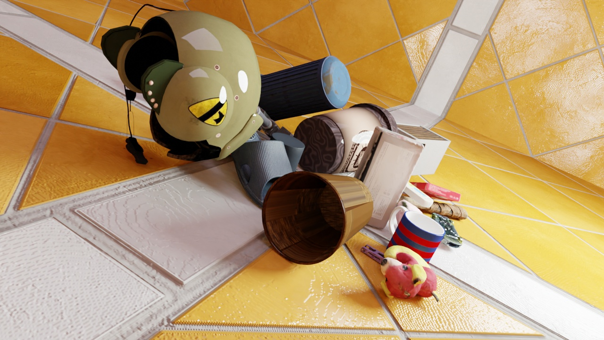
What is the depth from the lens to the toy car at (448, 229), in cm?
90.0
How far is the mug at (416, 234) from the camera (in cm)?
76.4
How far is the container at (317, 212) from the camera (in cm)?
68.0
